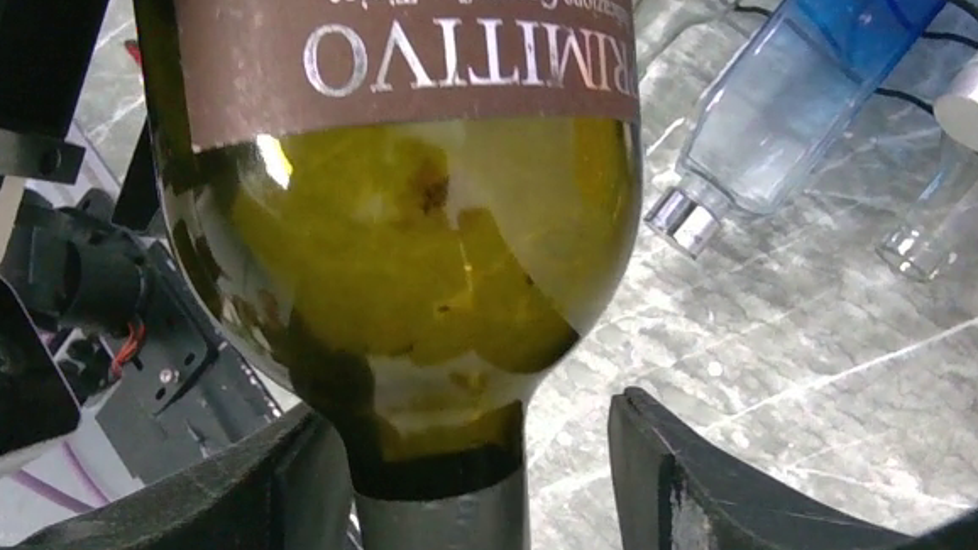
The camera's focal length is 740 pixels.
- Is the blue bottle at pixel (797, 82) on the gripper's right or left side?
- For the blue bottle at pixel (797, 82), it's right.
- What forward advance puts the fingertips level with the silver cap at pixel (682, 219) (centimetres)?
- Something like 18.7 centimetres.
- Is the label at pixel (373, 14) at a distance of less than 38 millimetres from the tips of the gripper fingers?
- no
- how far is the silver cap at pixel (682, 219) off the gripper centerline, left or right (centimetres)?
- About 8.8 centimetres to the right.
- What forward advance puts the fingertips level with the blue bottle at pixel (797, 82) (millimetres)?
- Approximately 221 millimetres.
